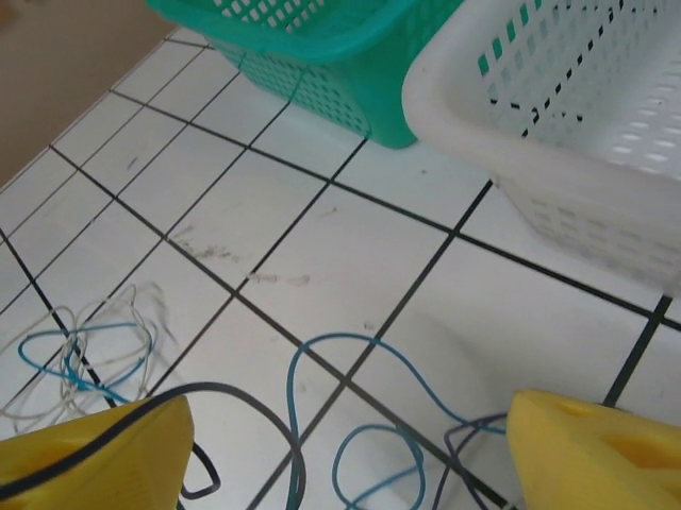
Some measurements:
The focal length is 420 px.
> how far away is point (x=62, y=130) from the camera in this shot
Approximately 53.4 centimeters.
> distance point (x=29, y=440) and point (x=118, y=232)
Approximately 32.2 centimeters.
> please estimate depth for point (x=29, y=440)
Approximately 7.0 centimeters.
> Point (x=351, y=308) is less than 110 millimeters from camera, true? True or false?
False.
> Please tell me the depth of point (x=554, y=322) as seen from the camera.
Approximately 19.0 centimeters.
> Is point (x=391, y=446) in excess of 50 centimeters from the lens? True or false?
False.
